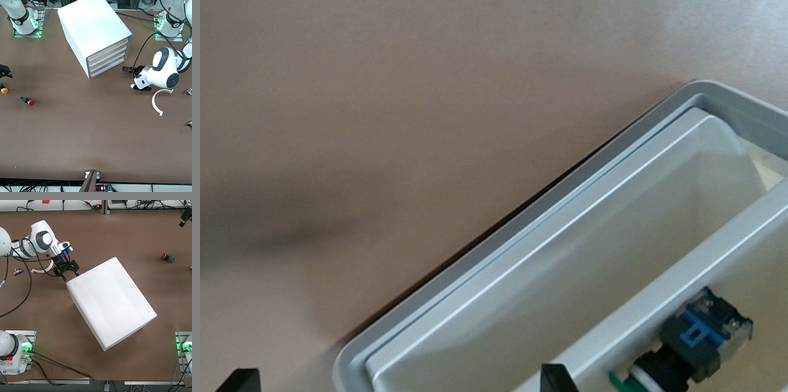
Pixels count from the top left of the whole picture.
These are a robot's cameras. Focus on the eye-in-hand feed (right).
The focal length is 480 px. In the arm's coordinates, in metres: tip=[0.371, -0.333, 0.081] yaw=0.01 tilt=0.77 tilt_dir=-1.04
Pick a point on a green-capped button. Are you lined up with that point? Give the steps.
Green-capped button: pixel (664, 370)
Going straight down, the gripper lands at: (328, 219)
Error right in the picture: about 0.146 m
Error up in the picture: about -0.092 m
Picture right, in the arm's axes = (cos(yaw), sin(yaw)) = (cos(0.01), sin(0.01)) = (1.000, 0.010)
Picture up, in the arm's axes = (-sin(yaw), cos(yaw)) = (-0.010, 1.000)
Move = error right * picture right + error up * picture up = 0.146 * (1.000, 0.010) + (-0.092) * (-0.010, 1.000) = (0.147, -0.091) m
Goal = tip + move = (0.371, -0.333) + (0.147, -0.091) = (0.518, -0.424) m
Length of the move = sqrt(0.147^2 + (-0.091)^2) = 0.173 m
Lined up (within 0.02 m)? 0.173 >= 0.02, so no
